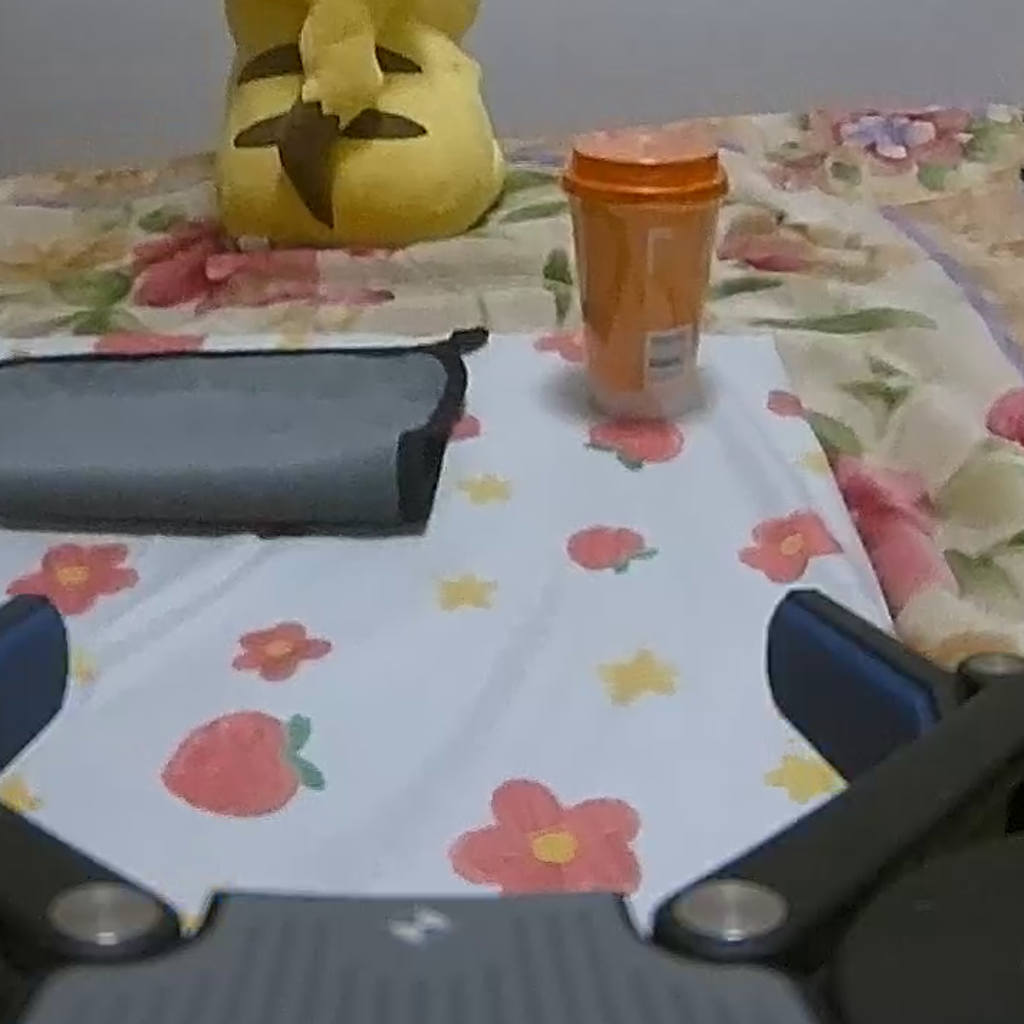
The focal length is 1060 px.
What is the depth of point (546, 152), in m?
1.053
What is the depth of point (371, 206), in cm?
83.1
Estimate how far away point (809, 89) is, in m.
1.757
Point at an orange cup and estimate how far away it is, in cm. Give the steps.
Position in the image: (645, 190)
Edge pixels: (576, 275), (708, 275)
Size in pixels = 708 - 576 = 132 px
Physical size ~ 6.5 cm
Depth = focal length * physical size / size in pixels = 1060 * 6.5 / 132 = 52.2 cm
